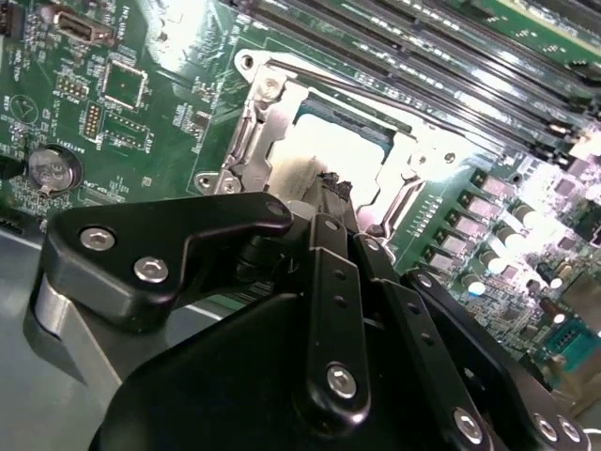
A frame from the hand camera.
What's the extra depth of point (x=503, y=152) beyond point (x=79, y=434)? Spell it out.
thirty-five millimetres
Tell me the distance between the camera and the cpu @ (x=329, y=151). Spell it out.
one hundred fifty-three millimetres
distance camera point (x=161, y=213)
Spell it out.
eighty-eight millimetres
